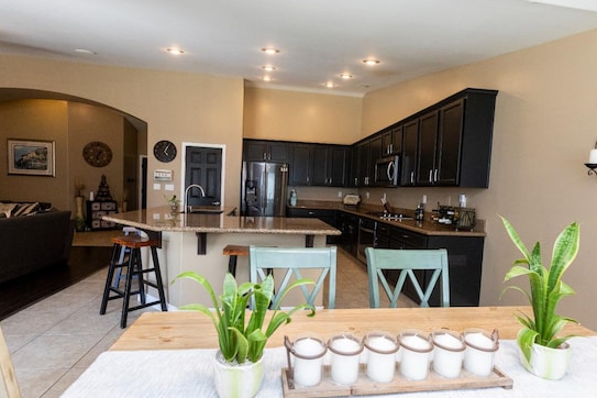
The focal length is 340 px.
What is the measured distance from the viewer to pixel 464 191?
3903 millimetres

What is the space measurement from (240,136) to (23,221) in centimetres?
320

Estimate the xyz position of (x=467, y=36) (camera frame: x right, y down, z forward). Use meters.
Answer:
(1.65, -1.57, 3.30)

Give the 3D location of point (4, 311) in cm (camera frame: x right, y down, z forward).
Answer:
(-262, 101, 308)

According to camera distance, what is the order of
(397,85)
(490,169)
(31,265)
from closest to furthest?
(490,169) < (31,265) < (397,85)

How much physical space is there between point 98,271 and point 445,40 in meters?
5.02

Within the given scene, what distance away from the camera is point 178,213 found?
146 inches

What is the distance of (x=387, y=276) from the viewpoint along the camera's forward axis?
4.38m

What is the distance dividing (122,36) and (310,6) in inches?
99.5

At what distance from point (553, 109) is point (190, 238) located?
337cm

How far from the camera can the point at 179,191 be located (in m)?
5.85

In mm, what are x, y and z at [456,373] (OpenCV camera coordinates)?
(427, 470, 885)

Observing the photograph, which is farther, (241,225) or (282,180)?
(282,180)

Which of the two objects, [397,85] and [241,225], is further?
[397,85]

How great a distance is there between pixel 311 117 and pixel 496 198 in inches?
166

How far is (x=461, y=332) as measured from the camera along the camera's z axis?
1097 mm

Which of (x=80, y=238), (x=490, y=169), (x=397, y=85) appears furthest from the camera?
(x=80, y=238)

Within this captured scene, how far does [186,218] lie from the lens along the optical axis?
131 inches

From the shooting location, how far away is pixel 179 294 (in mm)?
3148

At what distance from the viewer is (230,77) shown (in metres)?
5.85

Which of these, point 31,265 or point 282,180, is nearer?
point 31,265

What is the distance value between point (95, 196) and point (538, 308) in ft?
30.3

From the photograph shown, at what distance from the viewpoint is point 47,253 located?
4441 mm
